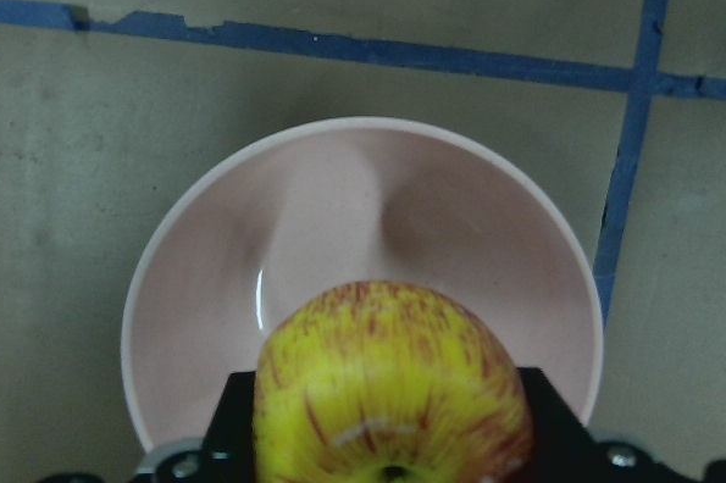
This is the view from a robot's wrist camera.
Q: Compute the distance between the fingertips and the bowl at (328, 203).
[A] 15.3 cm
[B] 9.5 cm
A: B
